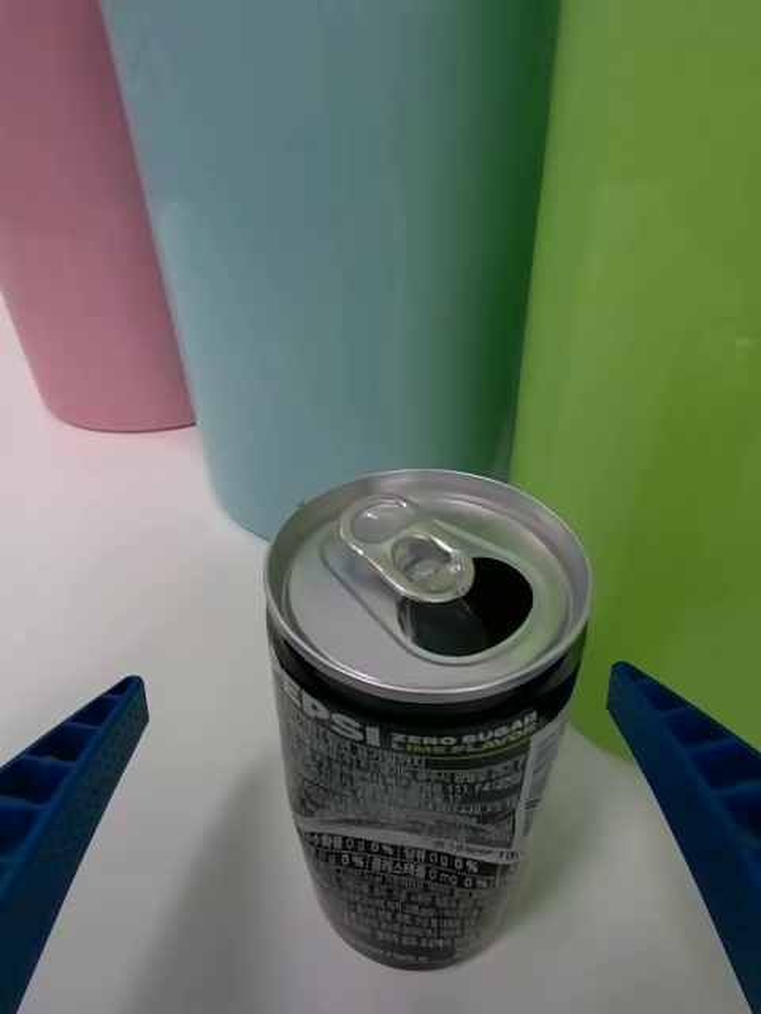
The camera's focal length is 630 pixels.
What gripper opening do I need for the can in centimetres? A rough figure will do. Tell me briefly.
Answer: The can: about 5 centimetres.
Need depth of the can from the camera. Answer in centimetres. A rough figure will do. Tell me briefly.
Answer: That's 8 centimetres.
